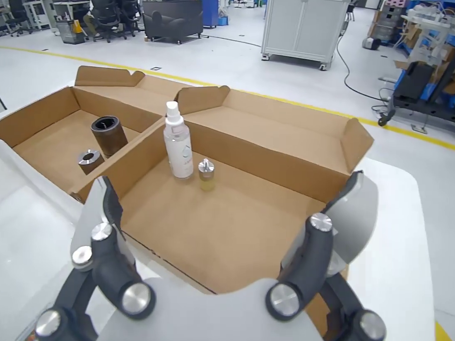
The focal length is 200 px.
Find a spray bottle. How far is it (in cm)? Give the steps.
Location: (178, 151)
Endpoints: (164, 141), (190, 138)
Apparent size = sqrt((190 - 164)^2 + (141 - 138)^2) = 26 px
Physical size ≈ 3.9 cm
Distance = focal length * physical size / apparent size = 200 * 3.9 / 26 = 30.0 cm
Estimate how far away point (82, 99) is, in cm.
50.0
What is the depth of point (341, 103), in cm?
192.8
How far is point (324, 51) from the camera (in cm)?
252.4
